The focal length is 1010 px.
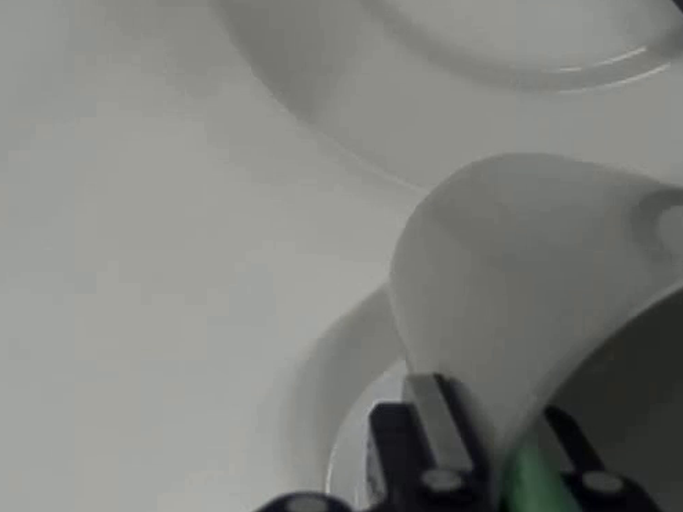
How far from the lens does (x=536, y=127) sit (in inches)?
14.03

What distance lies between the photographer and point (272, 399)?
1.282ft

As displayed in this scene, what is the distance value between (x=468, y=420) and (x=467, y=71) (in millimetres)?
218

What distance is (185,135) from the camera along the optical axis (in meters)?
0.355

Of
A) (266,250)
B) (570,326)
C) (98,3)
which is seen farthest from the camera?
(266,250)

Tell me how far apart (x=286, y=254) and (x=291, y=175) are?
30mm

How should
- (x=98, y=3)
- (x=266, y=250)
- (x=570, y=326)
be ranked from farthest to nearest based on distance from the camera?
1. (x=266, y=250)
2. (x=98, y=3)
3. (x=570, y=326)

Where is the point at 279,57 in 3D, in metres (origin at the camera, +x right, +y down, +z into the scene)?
(-0.021, -0.066, 0.341)

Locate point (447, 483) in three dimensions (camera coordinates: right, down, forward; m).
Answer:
(0.014, 0.029, 0.129)

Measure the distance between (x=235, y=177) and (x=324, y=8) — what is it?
0.217 feet

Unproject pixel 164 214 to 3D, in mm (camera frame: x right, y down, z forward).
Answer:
(-63, -15, 363)

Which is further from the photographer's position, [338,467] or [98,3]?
[338,467]

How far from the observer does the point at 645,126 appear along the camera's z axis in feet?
1.189

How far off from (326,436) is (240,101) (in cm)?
13.6

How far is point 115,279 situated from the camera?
1.210ft

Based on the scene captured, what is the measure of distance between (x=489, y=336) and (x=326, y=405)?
234mm

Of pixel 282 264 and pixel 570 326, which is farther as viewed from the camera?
pixel 282 264

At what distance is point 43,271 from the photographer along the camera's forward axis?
36.5 centimetres

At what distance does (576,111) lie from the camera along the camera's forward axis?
0.359 meters

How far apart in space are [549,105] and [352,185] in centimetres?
7.3

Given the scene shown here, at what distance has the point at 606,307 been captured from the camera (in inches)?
5.54

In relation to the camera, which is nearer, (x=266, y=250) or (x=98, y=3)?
(x=98, y=3)

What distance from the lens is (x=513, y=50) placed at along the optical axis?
13.96 inches
